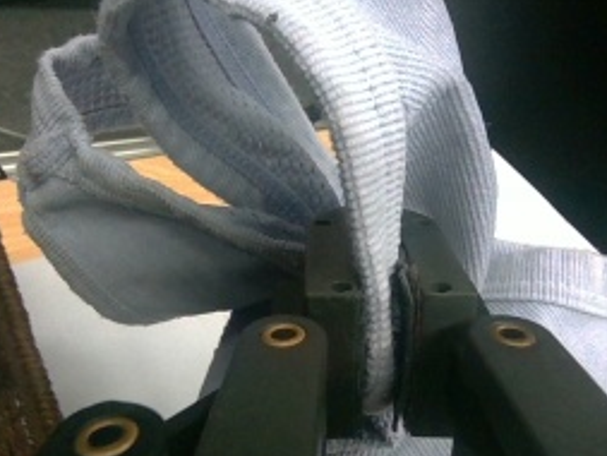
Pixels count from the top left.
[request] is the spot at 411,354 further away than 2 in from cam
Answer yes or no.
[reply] yes
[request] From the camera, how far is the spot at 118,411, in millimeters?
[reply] 62 mm
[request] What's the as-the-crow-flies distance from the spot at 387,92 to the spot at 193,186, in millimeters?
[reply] 399 mm
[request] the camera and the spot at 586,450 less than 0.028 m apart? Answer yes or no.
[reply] no
